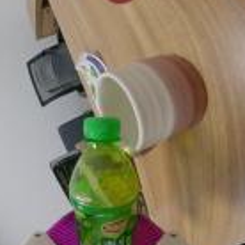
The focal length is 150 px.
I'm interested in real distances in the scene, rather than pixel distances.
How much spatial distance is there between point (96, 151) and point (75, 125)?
117.5cm

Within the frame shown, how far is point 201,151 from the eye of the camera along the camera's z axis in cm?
16.2

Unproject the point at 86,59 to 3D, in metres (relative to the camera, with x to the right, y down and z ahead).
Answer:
(-0.075, -0.141, 0.314)

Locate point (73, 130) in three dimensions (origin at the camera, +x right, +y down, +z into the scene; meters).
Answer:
(-0.394, 0.058, 1.218)

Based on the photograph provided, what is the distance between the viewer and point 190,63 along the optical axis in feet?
0.435

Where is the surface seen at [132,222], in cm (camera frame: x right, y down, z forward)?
(0.9, 7.4, 9.9)

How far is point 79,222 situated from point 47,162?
1.469 m

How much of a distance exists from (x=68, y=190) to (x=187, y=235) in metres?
0.265

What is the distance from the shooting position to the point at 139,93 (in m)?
0.103

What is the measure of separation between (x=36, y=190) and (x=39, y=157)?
36.8 cm

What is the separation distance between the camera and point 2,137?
115.2 cm

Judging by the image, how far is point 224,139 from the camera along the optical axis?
0.128 metres

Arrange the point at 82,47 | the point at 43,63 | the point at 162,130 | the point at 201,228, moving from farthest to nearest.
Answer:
1. the point at 43,63
2. the point at 82,47
3. the point at 201,228
4. the point at 162,130

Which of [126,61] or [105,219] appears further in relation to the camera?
[126,61]

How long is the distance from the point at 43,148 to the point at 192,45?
149.7 cm

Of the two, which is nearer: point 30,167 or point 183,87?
point 183,87

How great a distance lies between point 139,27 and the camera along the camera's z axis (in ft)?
0.545

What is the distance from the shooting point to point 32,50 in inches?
49.66

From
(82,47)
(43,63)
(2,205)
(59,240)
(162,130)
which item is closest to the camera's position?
(59,240)

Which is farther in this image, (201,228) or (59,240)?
(201,228)

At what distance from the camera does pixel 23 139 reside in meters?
1.252

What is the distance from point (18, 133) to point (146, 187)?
1.365 meters

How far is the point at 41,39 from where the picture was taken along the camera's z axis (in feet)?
4.227
